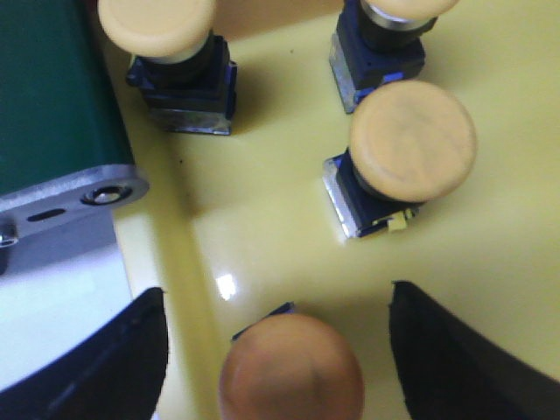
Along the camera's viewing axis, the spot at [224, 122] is 194 mm out.
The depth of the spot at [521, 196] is 203 mm.
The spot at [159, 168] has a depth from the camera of 193 mm.
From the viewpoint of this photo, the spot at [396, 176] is 126 mm away.
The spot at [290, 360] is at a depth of 112 mm.
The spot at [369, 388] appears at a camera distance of 181 mm.
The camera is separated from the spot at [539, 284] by 193 mm.
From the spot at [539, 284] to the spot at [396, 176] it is 115 mm.
